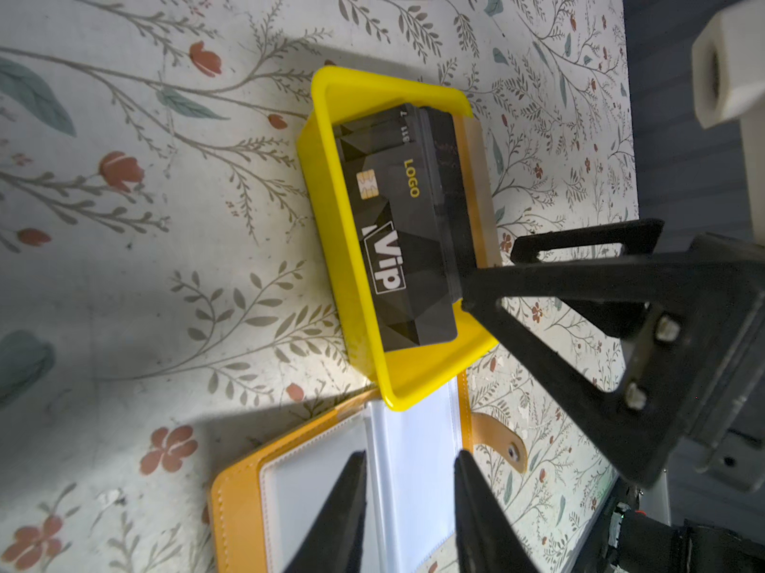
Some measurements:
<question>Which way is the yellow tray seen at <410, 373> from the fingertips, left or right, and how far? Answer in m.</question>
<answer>0.002 to the right</answer>
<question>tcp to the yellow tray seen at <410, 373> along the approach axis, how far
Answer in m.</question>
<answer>0.060</answer>
